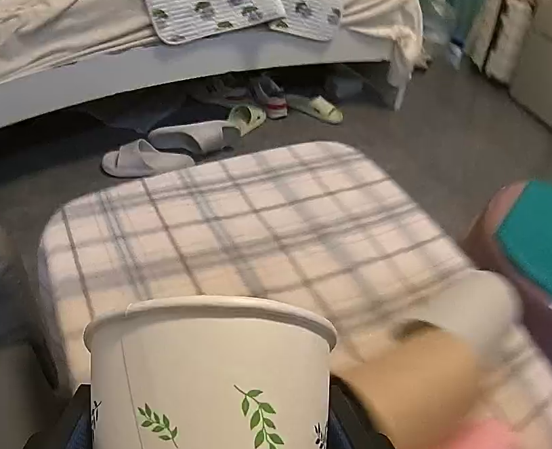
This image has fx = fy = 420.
Find the depth of the brown cardboard tube at (420, 386). Answer in inches.
about 8.7 inches
Would you say point (496, 33) is behind point (336, 8), depth-wise, from the camera's view?
yes
Given point (33, 164) and point (137, 19), return the one closer to the camera.
point (137, 19)
